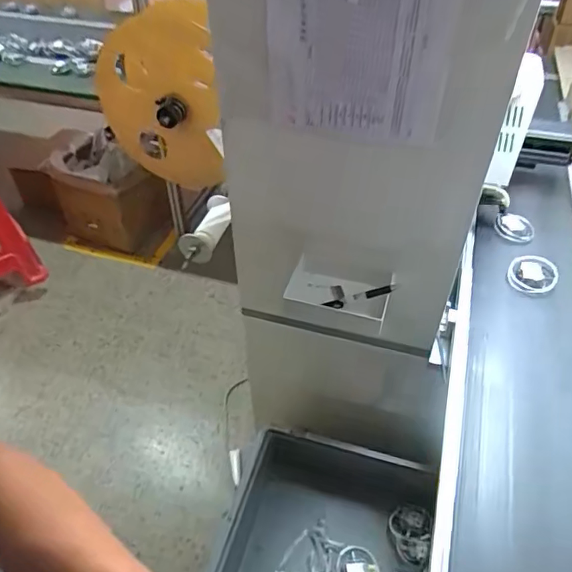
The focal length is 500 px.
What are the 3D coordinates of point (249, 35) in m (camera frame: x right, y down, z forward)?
(-0.043, -0.301, 0.596)

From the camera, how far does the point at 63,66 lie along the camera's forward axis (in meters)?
1.82

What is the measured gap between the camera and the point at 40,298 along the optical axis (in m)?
1.92

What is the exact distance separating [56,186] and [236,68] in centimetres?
168.4

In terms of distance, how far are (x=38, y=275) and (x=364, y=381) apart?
149.6 centimetres

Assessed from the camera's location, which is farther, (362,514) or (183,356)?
(183,356)

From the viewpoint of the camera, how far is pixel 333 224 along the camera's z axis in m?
0.76

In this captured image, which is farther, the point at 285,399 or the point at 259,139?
the point at 285,399

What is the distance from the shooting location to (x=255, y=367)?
1.09m

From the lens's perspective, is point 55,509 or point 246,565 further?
point 246,565

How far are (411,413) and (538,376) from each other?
0.25m

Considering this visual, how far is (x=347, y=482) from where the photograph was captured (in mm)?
1003

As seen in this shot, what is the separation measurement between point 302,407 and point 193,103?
0.68 meters

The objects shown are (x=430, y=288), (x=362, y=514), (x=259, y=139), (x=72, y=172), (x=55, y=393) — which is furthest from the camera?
(x=72, y=172)

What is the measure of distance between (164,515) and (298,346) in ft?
2.35

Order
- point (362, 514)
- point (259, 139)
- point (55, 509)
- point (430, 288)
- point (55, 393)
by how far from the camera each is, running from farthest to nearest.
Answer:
point (55, 393) → point (362, 514) → point (430, 288) → point (259, 139) → point (55, 509)

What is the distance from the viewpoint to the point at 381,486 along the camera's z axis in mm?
983

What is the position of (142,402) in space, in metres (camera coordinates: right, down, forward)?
(-0.463, 0.376, 1.600)

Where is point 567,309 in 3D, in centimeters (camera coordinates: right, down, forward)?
(50.1, 4.2, 88.5)

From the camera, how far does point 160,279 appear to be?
1.96m

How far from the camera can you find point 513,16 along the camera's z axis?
49.0cm

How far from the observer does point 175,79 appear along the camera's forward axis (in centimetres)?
102.4

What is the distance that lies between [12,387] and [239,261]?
3.951 ft
